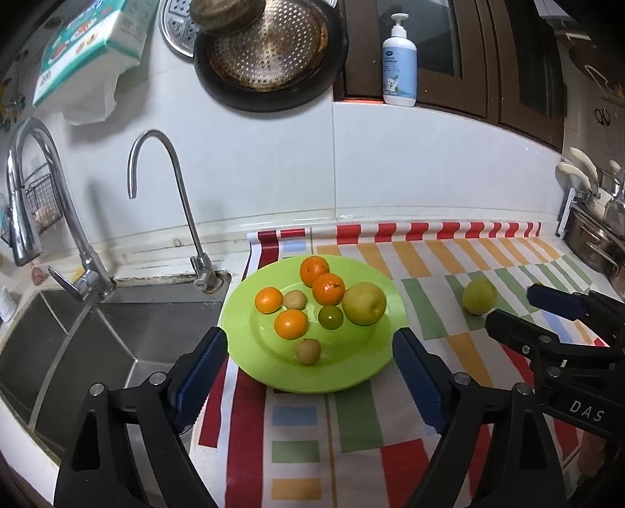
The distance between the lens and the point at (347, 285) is 33 centimetres.
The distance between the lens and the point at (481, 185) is 39 centimetres.
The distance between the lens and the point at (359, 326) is 27 centimetres.
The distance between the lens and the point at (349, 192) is 40 centimetres.
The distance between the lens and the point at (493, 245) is 41 centimetres.
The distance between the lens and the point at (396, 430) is 17 centimetres.
